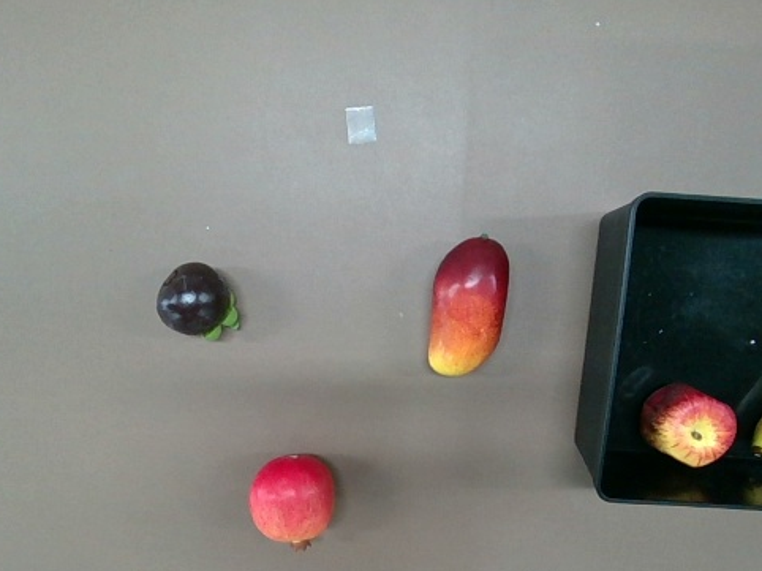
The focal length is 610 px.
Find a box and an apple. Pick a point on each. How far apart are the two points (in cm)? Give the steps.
Box: pixel (696, 301), depth ≈ 55.2 cm
Apple: pixel (690, 424), depth ≈ 51.1 cm
Gap across the image ≈ 11.0 cm
Depth gap = 55.2 - 51.1 = 4.1 cm
Total distance = sqrt(gap across the image^2 + depth gap^2) = sqrt(11.0^2 + 4.1^2) = 11.7 cm
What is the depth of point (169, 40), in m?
0.517
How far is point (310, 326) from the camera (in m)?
0.563
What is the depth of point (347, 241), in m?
0.546
